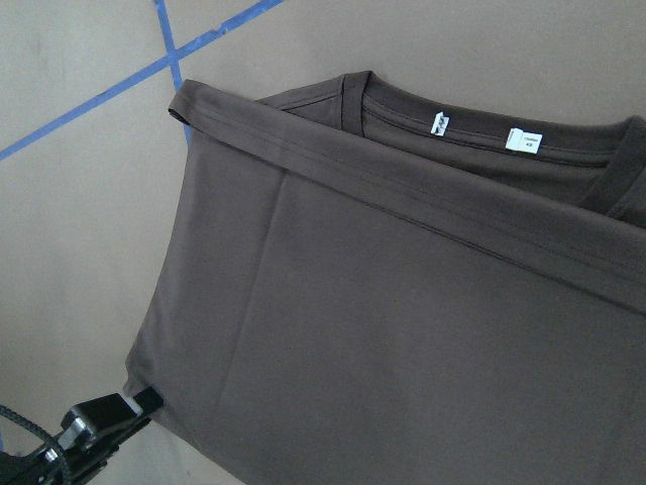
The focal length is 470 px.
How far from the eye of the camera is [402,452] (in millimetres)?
338

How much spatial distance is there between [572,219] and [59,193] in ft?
1.590

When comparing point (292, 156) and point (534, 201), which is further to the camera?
point (292, 156)

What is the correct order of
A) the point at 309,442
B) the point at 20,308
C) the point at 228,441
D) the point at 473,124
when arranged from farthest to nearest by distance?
the point at 20,308 → the point at 228,441 → the point at 309,442 → the point at 473,124

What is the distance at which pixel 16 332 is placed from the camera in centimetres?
54.6

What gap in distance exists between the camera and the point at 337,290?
35.5cm

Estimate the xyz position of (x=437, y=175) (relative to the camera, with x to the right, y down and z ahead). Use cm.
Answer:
(7.7, -4.5, 31.8)

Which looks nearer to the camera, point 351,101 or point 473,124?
point 473,124

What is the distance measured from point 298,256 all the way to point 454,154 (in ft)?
0.460

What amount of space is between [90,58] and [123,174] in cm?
12.5

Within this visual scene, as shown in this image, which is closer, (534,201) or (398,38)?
(534,201)

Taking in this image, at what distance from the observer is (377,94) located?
0.334 metres

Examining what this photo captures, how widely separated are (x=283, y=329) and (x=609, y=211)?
24.3cm

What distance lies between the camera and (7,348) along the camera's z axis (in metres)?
0.555

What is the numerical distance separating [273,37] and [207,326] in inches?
9.81

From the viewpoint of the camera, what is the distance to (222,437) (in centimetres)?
41.1

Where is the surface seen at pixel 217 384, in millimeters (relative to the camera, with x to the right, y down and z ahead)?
(-94, 126, 411)

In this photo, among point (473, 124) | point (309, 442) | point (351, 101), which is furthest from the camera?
point (309, 442)

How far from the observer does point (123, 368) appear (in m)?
0.467

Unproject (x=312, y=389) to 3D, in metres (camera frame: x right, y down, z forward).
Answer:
(-0.009, 0.117, 0.368)

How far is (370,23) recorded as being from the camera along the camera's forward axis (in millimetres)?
334

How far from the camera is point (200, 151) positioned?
1.338ft

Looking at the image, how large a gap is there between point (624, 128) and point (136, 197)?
15.57 inches
